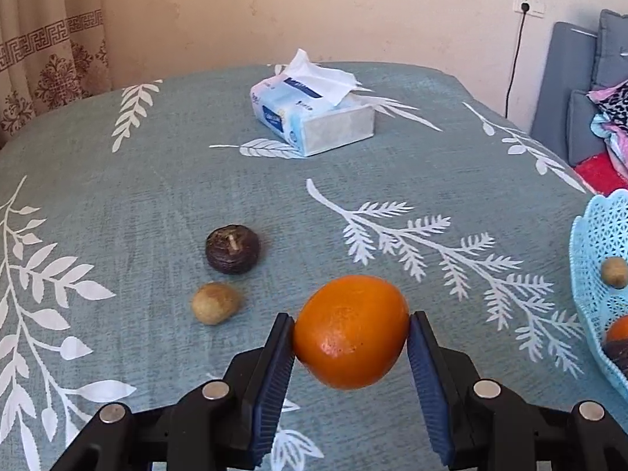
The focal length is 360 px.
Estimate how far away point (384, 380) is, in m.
0.19
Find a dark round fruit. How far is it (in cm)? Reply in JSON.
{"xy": [233, 247], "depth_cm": 23.1}
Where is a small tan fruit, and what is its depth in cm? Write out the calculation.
Position in the image: (214, 302)
Opposite edges: (200, 287), (230, 317)
Span in the image = √((230 − 200)² + (317 − 287)²) = 42 px
Actual span ≈ 2.5 cm
Distance = focal length × actual span / span in the image = 360 × 2.5 / 42 = 21.4 cm
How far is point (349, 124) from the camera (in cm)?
36.3
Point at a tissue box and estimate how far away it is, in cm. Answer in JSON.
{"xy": [314, 126], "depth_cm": 33.8}
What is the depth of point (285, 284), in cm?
23.7
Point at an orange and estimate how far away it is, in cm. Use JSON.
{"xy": [353, 325], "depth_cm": 10.6}
